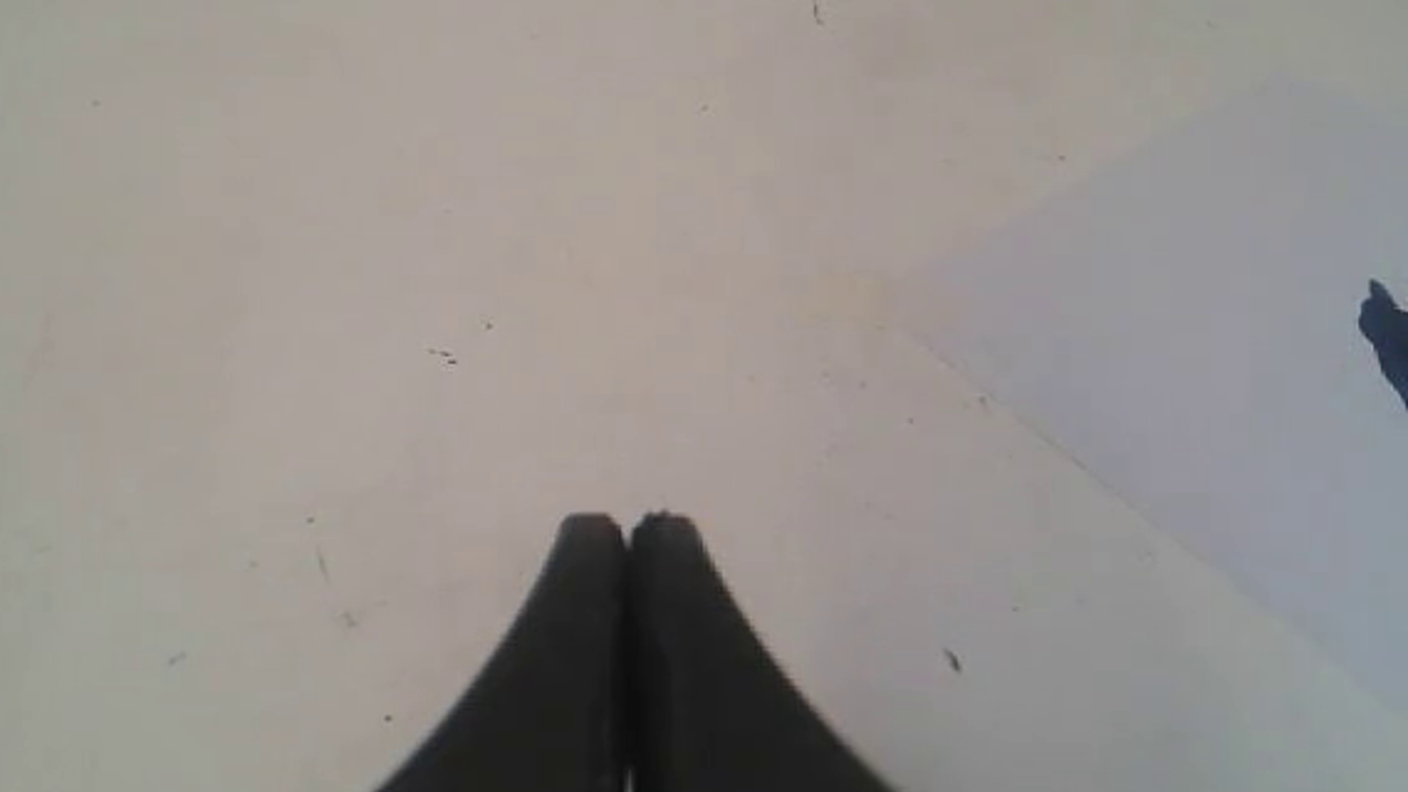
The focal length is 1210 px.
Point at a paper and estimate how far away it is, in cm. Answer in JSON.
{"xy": [1208, 357], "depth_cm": 32.2}
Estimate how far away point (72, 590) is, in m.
0.263
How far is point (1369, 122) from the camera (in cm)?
41.2
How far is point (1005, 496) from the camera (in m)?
0.289
